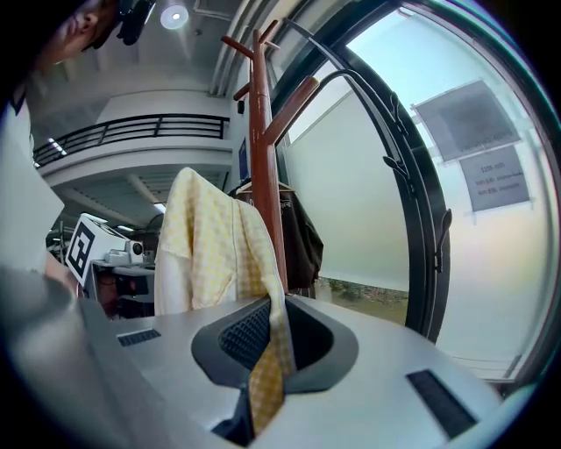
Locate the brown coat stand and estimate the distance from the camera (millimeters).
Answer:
(266, 167), 154 millimeters

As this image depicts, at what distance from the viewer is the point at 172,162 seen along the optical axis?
1594mm

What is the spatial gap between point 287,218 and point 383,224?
57.1 cm

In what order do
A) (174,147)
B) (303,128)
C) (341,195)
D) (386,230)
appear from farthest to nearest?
(174,147)
(303,128)
(341,195)
(386,230)

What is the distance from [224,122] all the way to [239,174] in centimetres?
190.7

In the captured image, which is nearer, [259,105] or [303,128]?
[259,105]

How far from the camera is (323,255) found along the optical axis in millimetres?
987

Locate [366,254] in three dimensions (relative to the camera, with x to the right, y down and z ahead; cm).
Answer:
(51.0, 15.4, 69.2)

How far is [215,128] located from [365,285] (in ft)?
11.07

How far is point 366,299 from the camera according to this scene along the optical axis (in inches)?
27.31

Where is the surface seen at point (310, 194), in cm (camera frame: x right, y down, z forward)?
(25.2, -28.3, 105.9)

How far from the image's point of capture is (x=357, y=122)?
61.8 cm

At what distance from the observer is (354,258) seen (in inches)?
30.09

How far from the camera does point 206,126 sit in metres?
2.08

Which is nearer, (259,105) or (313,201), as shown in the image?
(259,105)

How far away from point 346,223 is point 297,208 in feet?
1.13

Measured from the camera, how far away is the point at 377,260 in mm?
635

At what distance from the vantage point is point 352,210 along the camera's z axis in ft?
2.47
